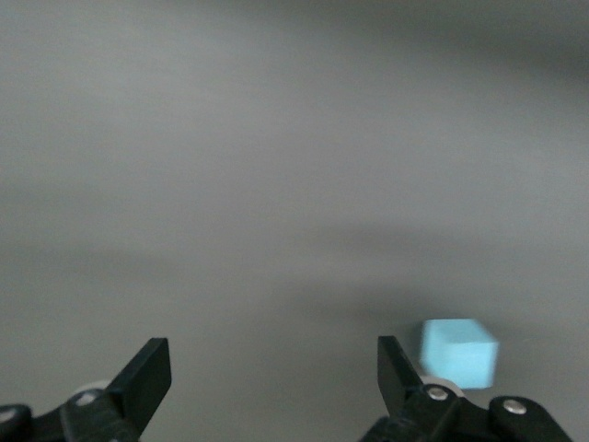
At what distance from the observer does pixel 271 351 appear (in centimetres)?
46.7

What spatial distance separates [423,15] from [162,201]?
36.0cm

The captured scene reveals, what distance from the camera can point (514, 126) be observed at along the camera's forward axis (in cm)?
41.4

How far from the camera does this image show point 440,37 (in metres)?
0.391

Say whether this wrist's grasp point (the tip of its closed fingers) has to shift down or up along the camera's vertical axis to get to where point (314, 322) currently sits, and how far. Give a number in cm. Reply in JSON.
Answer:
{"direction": "down", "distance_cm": 6.4}

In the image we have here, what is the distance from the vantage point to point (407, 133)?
412 mm

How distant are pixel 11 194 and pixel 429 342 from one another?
0.540 m

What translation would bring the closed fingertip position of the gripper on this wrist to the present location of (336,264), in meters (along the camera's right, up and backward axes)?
(0.059, 0.013, -0.280)

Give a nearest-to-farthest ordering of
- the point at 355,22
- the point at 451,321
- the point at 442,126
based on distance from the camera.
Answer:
the point at 355,22 < the point at 442,126 < the point at 451,321

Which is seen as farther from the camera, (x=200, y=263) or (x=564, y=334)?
(x=564, y=334)

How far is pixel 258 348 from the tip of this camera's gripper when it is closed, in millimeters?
320

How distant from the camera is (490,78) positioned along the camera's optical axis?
402 mm

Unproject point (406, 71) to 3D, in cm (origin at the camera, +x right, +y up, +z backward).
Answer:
(12.2, 17.2, -39.8)

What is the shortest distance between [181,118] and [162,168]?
62mm

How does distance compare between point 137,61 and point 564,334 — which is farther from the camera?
point 564,334

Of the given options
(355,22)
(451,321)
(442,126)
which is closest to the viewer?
(355,22)

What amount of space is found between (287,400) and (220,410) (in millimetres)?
93

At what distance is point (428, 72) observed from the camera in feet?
1.308

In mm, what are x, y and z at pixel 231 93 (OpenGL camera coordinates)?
(-74, 147, -397)

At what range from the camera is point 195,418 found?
19.10 inches

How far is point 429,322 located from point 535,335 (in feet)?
0.490

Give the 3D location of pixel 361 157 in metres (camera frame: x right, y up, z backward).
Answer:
(0.075, 0.079, -0.417)

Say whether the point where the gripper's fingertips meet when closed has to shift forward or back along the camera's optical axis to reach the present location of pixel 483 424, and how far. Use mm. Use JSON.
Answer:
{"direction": "back", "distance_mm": 65}

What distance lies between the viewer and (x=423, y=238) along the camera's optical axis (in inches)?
17.36

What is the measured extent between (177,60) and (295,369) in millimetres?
404

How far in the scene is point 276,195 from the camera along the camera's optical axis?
42.3 cm

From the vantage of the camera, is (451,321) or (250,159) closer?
(250,159)
